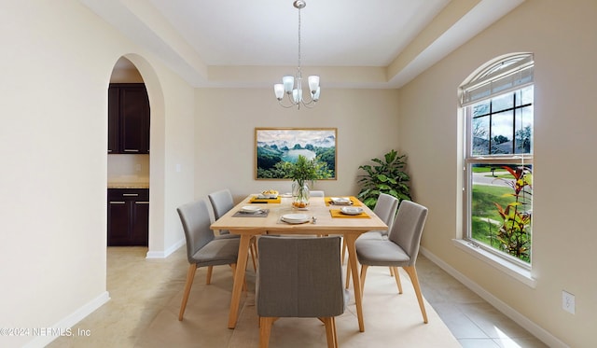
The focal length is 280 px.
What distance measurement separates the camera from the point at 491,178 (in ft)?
8.71

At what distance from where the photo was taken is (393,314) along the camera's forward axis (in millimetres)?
2260

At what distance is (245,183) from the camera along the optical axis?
15.3 feet

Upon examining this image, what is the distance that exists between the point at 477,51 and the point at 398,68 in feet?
3.98

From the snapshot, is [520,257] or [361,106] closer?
[520,257]

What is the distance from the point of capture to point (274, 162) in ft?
15.2

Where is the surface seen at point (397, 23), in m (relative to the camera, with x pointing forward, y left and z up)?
(2.94, -1.06, 1.59)

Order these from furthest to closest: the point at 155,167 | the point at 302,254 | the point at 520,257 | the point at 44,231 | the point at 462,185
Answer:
the point at 155,167
the point at 462,185
the point at 520,257
the point at 44,231
the point at 302,254

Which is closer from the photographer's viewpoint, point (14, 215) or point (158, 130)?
point (14, 215)

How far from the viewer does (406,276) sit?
9.90ft

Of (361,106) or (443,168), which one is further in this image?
(361,106)

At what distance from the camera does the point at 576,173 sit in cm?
173

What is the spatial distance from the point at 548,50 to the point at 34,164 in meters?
3.52

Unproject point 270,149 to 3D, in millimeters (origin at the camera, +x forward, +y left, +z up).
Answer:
(4629, 460, 405)

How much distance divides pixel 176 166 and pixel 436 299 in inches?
140

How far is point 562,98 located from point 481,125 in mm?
983

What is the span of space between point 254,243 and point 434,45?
9.50ft

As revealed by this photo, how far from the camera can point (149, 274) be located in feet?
10.0

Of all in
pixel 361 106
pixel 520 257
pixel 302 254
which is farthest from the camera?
pixel 361 106

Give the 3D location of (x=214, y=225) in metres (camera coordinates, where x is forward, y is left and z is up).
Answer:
(2.03, 0.62, -0.37)

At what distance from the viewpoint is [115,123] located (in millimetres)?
3908

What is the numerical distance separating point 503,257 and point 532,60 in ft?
5.37

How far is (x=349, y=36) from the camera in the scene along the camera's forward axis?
3256mm
